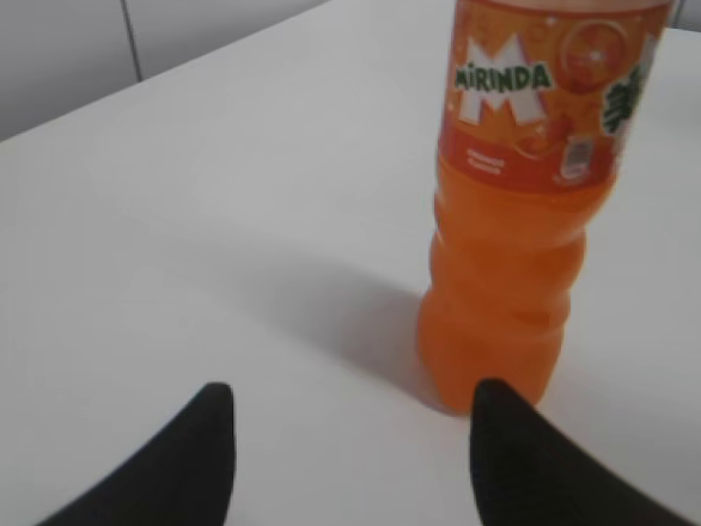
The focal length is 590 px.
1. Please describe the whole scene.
An orange Mirinda bottle stands on a plain white surface, with its top cut off by the edge of the photo. Two dark gripper fingers reach in from the bottom, and the bottle casts a soft shadow to its left.
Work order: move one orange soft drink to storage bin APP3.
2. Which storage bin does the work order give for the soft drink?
Bin APP3
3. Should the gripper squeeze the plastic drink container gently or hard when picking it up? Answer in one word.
Gently
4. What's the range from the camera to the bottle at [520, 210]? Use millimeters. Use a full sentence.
Seen from the camera, the bottle at [520, 210] lies at a depth of 184 millimeters.
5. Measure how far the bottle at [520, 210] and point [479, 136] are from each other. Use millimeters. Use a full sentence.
Taking depth into account, the bottle at [520, 210] and point [479, 136] are 27 millimeters apart.
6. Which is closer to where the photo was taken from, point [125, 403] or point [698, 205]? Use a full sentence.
From the camera's viewpoint, the closer of point [125, 403] and point [698, 205] is point [125, 403].
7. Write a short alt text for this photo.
Orange Mirinda bottle before a gripper
